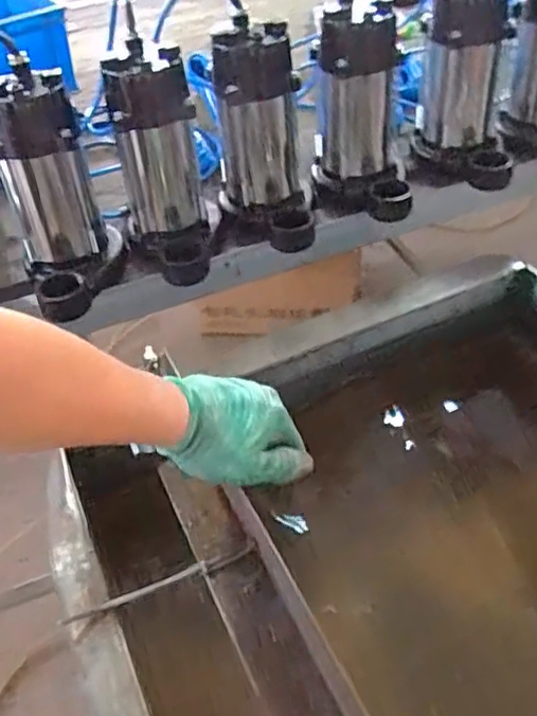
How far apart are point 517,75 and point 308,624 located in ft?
2.559

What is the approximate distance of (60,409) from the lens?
14.90 inches

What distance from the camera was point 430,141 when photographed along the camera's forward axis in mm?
916

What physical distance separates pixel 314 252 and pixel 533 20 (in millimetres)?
418

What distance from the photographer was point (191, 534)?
0.553 meters

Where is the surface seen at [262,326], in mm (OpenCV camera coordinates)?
(-19, -89, 1821)

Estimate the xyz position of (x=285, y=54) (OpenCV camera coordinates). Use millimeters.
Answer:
(19, -340, 705)

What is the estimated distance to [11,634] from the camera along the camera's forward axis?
51.87 inches

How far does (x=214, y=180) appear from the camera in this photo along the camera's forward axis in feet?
3.054

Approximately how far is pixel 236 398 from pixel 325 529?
30.6 centimetres

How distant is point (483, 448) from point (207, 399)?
37.8 cm

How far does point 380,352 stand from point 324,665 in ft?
1.232

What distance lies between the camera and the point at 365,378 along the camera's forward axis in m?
0.766

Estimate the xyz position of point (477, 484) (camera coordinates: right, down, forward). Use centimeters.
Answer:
(23.4, 14.0, 75.9)

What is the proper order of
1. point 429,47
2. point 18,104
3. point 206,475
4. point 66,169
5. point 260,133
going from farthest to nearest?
point 429,47 > point 260,133 > point 66,169 > point 18,104 > point 206,475

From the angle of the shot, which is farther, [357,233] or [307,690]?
[357,233]

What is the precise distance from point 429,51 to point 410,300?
36.5cm

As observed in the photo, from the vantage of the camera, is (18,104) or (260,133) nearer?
(18,104)

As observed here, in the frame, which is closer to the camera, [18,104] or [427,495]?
[18,104]

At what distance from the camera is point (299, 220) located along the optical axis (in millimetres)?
787

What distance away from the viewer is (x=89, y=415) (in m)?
0.396

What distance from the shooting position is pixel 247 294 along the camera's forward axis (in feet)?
5.845

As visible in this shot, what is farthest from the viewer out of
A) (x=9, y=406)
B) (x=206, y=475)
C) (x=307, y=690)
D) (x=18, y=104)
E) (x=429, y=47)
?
(x=429, y=47)
